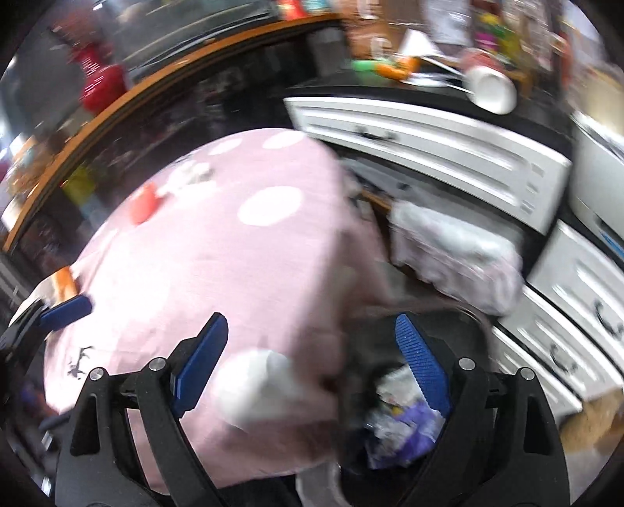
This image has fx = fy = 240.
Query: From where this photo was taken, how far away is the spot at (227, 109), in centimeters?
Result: 120.4 centimeters.
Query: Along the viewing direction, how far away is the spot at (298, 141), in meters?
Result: 0.371 meters.
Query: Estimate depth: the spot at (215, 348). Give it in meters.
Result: 0.095 meters.
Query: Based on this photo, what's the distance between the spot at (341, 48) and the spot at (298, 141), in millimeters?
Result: 880 millimeters.
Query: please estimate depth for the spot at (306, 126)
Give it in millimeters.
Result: 693 millimeters.
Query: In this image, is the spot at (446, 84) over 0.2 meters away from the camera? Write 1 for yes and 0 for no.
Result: 1
